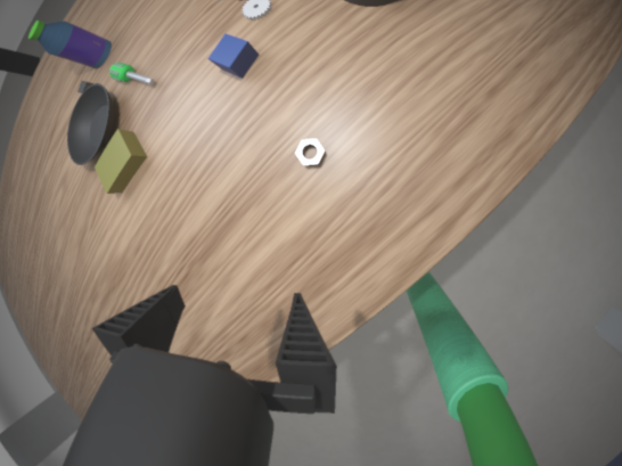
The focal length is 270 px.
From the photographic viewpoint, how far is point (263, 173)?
294 mm

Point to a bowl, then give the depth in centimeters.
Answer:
(90, 124), 33.7 centimeters

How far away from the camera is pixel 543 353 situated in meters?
0.967

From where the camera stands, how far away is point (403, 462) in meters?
1.223

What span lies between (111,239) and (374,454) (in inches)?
68.43

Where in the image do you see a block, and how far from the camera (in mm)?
(120, 161), 297 mm

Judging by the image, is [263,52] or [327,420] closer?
[263,52]

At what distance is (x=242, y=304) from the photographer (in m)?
0.324

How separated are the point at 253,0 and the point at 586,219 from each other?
152.7cm

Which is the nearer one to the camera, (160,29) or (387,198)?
(387,198)

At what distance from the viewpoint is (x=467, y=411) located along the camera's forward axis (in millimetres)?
238

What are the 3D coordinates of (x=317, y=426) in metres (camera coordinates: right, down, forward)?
(0.015, 1.090, 1.278)

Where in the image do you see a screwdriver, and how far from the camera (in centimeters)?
(127, 73), 29.5 centimeters

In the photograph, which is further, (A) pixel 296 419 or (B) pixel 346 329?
(A) pixel 296 419

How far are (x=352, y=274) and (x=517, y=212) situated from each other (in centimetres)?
105.1

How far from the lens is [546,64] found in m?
0.203

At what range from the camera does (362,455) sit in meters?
1.264

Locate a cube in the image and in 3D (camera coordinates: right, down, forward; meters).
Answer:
(234,55), at (-0.086, -0.190, 0.245)

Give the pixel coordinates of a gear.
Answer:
[256, 8]

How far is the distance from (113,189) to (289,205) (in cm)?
26.1

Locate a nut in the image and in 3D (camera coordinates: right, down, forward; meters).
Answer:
(304,147), at (-0.007, -0.088, 0.273)

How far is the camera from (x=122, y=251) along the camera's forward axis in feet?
1.171

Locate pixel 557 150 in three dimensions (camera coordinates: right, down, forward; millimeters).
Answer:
(1097, -387, 836)
